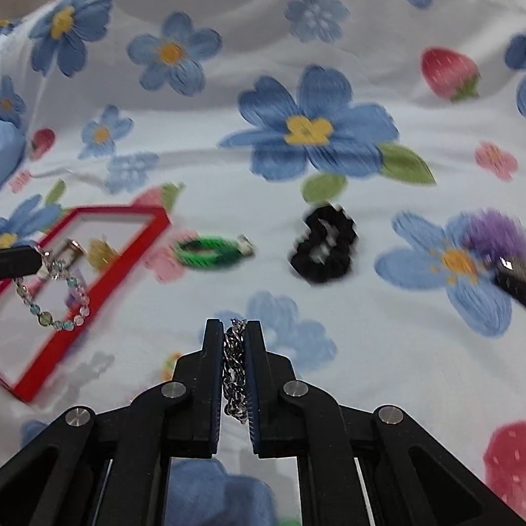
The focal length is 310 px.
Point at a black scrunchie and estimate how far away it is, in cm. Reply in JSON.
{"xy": [331, 230], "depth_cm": 29.5}
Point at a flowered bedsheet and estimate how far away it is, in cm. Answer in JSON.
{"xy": [415, 90], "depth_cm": 40.7}
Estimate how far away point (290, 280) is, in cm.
28.0
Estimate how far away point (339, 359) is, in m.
0.214
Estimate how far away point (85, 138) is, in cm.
62.0
